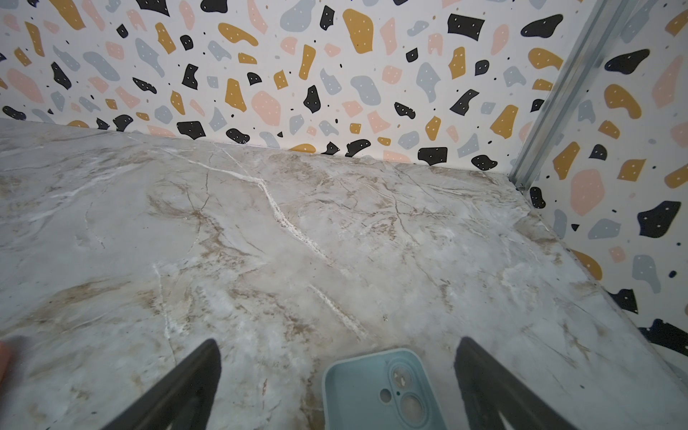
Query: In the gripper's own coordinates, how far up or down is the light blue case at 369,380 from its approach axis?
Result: down 89 mm
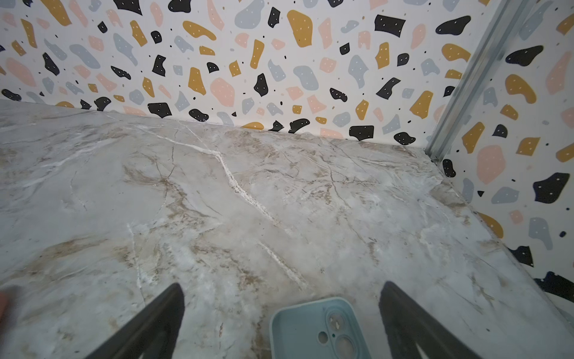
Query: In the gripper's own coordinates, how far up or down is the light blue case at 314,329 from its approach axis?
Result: down 91 mm
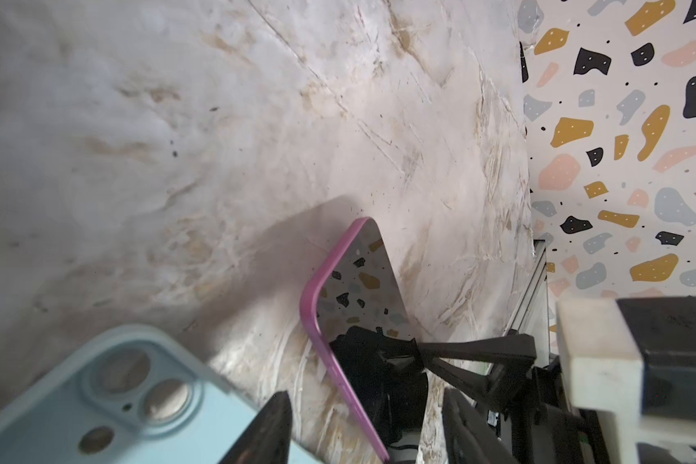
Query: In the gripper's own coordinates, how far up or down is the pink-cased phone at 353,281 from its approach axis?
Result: up 12 mm
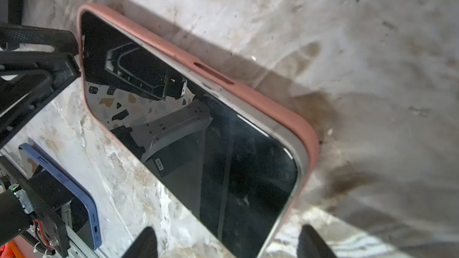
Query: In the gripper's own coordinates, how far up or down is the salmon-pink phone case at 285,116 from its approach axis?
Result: up 40 mm
